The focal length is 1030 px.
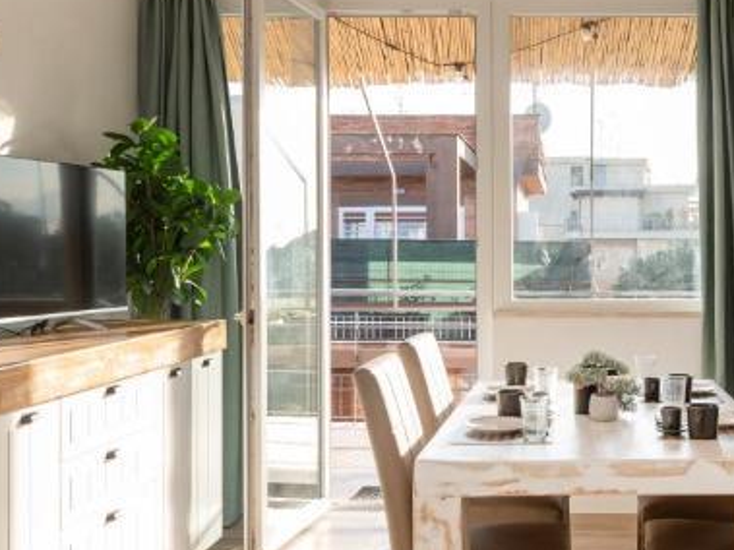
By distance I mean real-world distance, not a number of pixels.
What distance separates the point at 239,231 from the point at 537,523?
2.28m

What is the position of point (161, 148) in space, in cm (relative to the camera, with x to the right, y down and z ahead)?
(-77, -50, 428)

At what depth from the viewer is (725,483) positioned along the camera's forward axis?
7.33ft

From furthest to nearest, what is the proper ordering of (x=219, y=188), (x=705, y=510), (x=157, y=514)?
(x=219, y=188), (x=157, y=514), (x=705, y=510)

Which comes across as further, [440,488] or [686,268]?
[686,268]

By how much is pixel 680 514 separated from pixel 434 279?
2678 mm

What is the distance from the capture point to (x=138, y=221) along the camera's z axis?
14.2ft

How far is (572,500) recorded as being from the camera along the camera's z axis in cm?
451

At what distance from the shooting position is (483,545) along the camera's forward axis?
8.89 ft

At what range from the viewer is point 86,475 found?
10.8ft

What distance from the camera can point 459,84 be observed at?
4955 mm

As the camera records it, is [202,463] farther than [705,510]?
Yes

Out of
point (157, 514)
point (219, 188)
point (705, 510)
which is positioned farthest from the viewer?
point (219, 188)

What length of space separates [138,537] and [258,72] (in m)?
1.75

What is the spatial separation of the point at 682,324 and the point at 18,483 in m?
2.89

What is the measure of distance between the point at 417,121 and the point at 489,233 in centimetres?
70

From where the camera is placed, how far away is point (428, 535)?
2386mm

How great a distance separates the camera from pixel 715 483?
224 centimetres

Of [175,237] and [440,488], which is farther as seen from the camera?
[175,237]

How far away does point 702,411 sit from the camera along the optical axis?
2.47m

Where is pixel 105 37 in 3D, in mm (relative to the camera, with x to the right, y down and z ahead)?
(-1068, -1014, 4707)

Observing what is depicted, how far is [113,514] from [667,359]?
8.14ft

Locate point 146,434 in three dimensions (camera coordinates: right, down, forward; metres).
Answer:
(-0.71, 0.54, 3.73)
